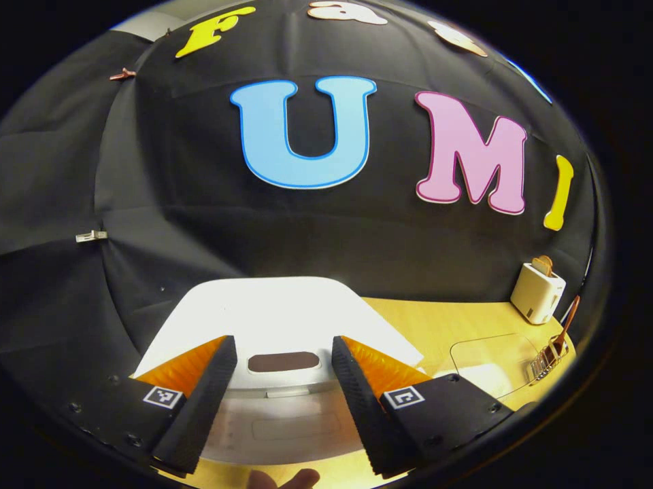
For the point at (359,294) and the point at (377,405), which is farther from the camera? -> the point at (359,294)
For the point at (385,394) and the point at (118,181), which is farther from the camera? -> the point at (118,181)
For the point at (204,248) and the point at (317,191), which is farther from the camera? -> the point at (204,248)
distance from the point at (317,191) to the point at (377,405) (cm)? -> 46.9 cm
How far is the point at (385,394) from the point at (298,233) (cm)? -> 49.7 cm
Distance of the point at (298,233) from the lens (cm)? -> 54.8 cm
Distance of the point at (118,181) relative to the point at (204,248) (cm)? -> 41.1 cm
